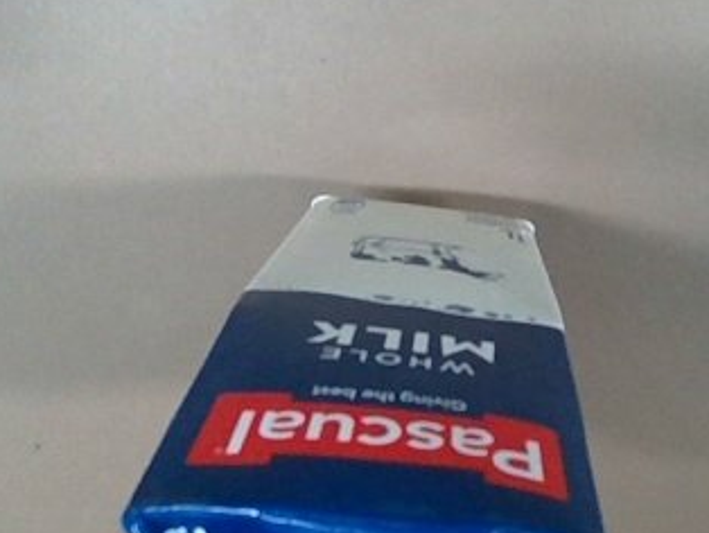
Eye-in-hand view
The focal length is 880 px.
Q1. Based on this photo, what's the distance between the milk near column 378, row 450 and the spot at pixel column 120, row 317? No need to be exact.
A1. 27 cm

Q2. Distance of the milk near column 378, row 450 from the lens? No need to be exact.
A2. 12 cm

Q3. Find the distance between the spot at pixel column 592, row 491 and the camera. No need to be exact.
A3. 12 cm

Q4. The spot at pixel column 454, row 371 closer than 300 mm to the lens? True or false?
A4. true

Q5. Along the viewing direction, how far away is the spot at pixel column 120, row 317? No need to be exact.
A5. 37 cm

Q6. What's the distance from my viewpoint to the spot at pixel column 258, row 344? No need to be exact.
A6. 16 cm

